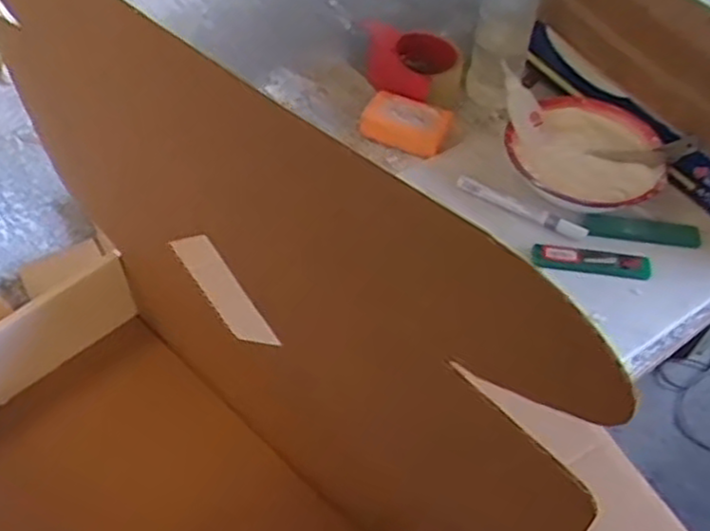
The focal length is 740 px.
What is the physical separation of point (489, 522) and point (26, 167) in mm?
647

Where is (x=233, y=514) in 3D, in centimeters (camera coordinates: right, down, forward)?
(-9.2, 18.8, 56.0)

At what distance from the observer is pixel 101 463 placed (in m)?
0.576

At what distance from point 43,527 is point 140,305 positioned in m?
0.188

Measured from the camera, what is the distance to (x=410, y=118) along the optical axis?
2.671 ft

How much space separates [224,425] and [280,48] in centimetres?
52.4

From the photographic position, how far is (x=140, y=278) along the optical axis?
23.48 inches

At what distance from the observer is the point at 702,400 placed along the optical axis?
1477 mm

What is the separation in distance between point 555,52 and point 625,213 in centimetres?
22.6

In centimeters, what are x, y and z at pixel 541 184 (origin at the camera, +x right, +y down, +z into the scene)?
(18.4, -8.0, 73.1)

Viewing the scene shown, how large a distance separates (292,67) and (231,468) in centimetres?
52.8

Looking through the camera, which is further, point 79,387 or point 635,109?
point 635,109

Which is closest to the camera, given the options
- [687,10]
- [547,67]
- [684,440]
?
[687,10]

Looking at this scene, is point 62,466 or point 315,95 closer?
point 62,466

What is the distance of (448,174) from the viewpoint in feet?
2.566

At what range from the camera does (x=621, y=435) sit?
1424 millimetres

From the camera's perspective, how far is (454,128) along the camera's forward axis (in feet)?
2.726

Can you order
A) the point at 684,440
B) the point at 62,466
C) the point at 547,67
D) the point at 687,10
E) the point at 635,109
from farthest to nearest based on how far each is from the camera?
the point at 684,440, the point at 547,67, the point at 635,109, the point at 687,10, the point at 62,466

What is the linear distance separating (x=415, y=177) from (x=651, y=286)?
0.862 ft

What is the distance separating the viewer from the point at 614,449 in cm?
59.4

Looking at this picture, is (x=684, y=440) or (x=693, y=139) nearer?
(x=693, y=139)

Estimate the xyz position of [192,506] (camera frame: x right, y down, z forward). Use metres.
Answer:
(-0.124, 0.184, 0.564)

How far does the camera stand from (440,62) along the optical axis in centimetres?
87.6
